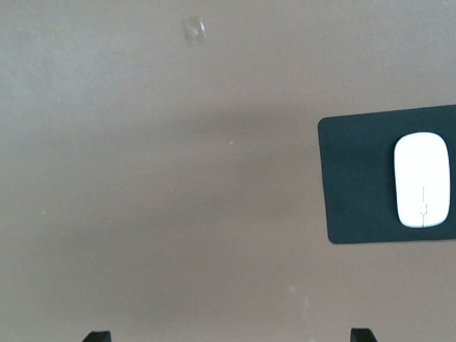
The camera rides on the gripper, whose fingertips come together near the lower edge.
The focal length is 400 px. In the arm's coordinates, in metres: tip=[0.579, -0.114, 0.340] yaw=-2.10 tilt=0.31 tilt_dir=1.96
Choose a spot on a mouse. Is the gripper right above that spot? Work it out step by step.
Mouse: pixel (420, 153)
Spot straight below the gripper: (303, 144)
Offset right in the picture: about 0.134 m
Offset up in the picture: about -0.006 m
Picture right, in the arm's axes = (cos(yaw), sin(yaw)) = (cos(-2.10), sin(-2.10)) = (-0.505, -0.863)
Picture up, in the arm's axes = (-sin(yaw), cos(yaw)) = (0.863, -0.505)
Move = offset right * picture right + offset up * picture up = 0.134 * (-0.505, -0.863) + (-0.006) * (0.863, -0.505) = (-0.073, -0.113) m
Goal = tip + move = (0.579, -0.114) + (-0.073, -0.113) = (0.506, -0.227) m
Length of the move = sqrt((-0.073)^2 + (-0.113)^2) = 0.135 m
Lined up (within 0.02 m)? 0.135 >= 0.02, so no
